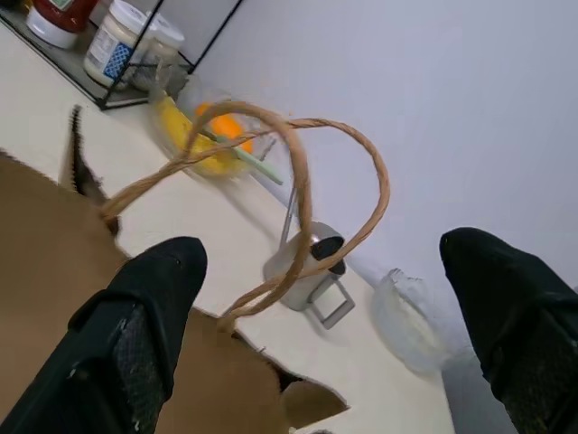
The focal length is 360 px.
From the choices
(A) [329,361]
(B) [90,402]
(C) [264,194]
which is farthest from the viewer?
(C) [264,194]

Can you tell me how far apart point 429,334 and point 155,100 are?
55.3cm

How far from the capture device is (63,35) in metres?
0.429

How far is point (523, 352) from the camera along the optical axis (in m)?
0.068

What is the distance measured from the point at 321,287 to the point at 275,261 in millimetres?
64

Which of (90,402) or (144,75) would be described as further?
(144,75)

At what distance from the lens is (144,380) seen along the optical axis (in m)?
0.066

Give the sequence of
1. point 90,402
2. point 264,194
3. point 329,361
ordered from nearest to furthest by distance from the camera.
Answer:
point 90,402, point 329,361, point 264,194

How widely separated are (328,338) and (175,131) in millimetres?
314

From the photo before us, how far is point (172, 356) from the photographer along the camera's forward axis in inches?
2.95

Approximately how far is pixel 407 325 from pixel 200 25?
0.551 meters

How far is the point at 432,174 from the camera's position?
56.9 centimetres

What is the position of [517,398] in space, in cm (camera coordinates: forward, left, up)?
(7.0, -4.7, -3.6)

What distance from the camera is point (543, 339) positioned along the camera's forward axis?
6.3 centimetres

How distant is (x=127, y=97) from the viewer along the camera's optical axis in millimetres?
459

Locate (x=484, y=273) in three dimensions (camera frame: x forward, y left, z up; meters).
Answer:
(0.082, -0.046, -0.013)

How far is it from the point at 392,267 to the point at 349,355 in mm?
231

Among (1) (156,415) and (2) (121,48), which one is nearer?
(1) (156,415)

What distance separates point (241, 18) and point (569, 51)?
46.5 centimetres

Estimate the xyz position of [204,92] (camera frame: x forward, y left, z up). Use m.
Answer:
(0.538, 0.120, 0.189)

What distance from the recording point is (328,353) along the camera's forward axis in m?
0.409

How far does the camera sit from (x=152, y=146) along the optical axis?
1.430 feet

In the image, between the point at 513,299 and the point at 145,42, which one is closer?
the point at 513,299
